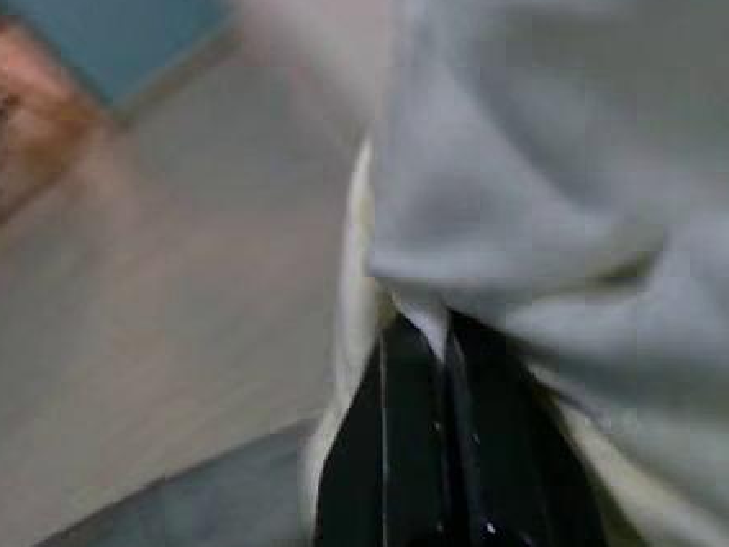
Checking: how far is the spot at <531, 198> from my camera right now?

~7.4 cm

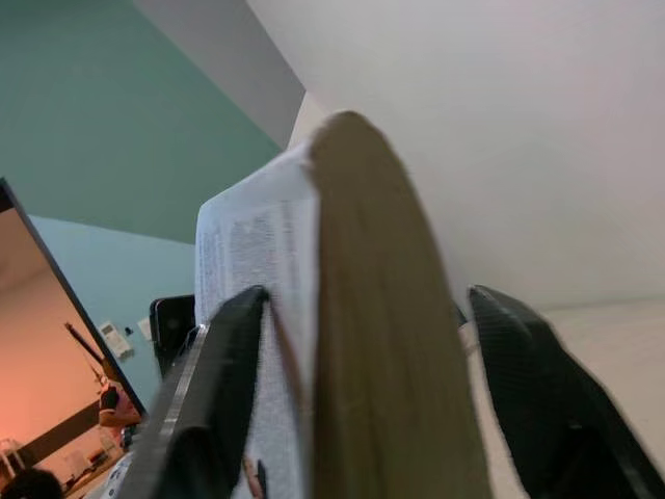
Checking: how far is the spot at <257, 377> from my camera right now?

~8.6 cm

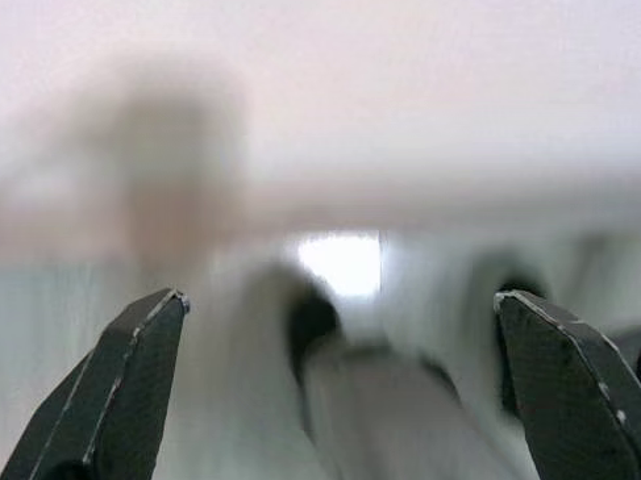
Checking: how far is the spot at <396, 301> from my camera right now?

~64.8 cm

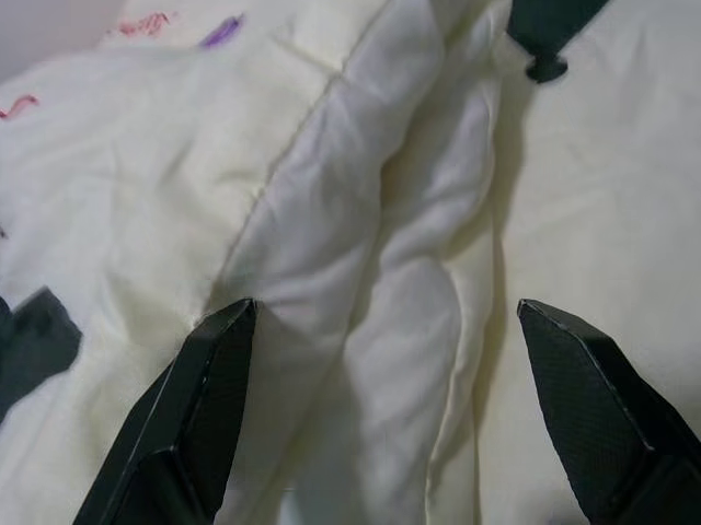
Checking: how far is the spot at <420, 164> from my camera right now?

~16.9 cm

